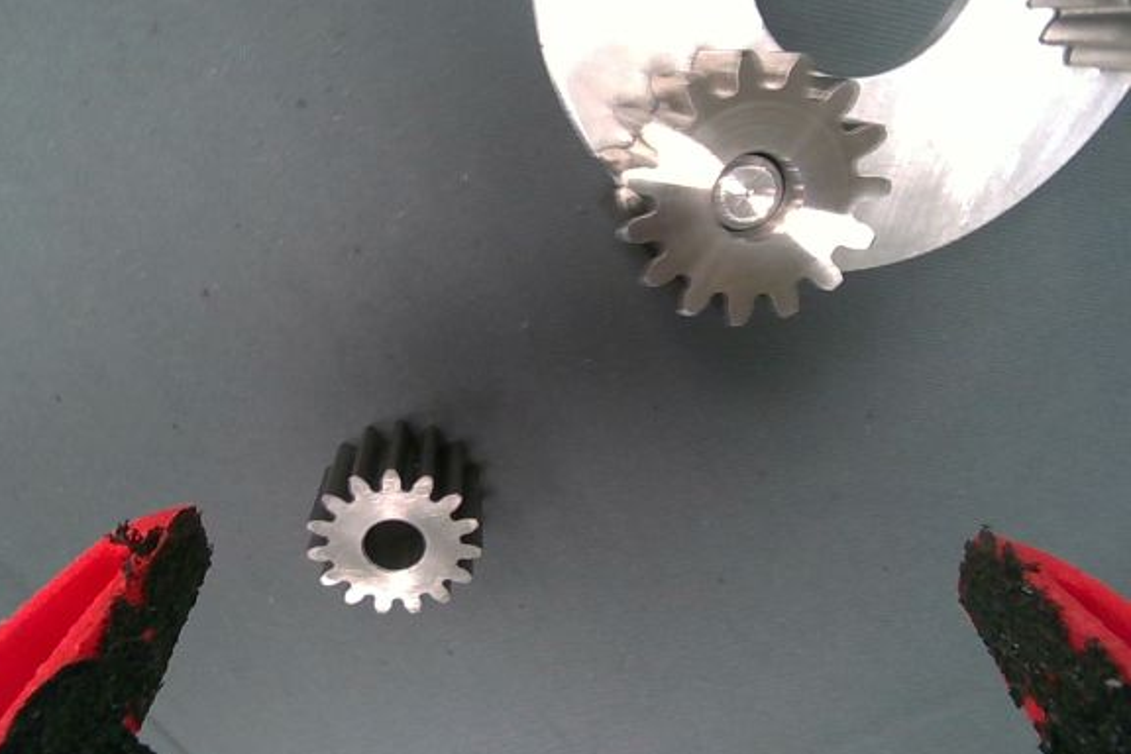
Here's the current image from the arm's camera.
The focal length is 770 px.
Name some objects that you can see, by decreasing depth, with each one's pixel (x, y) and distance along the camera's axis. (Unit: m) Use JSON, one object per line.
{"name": "small metal gear", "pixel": [395, 517], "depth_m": 0.183}
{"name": "small metal gear", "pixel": [745, 181], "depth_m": 0.154}

